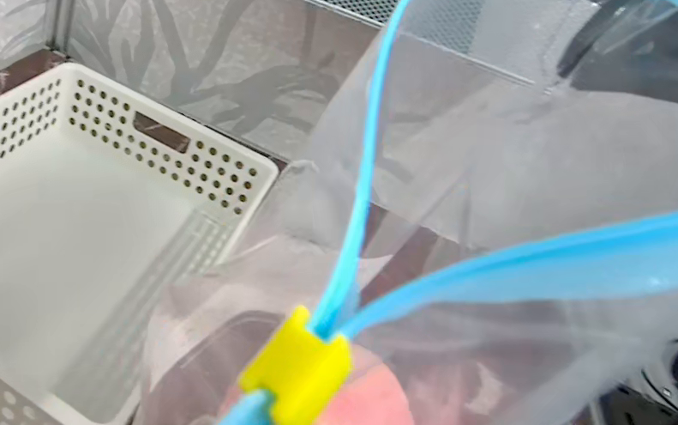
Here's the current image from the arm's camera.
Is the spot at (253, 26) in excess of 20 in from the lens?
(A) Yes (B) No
A
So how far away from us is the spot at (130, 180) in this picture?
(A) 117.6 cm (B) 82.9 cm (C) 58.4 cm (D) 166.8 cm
C
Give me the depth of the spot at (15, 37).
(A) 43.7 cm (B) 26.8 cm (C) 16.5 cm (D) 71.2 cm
D
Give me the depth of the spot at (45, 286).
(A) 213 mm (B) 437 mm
B
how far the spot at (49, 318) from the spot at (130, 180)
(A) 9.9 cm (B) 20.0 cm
B
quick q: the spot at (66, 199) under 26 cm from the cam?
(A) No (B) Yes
A
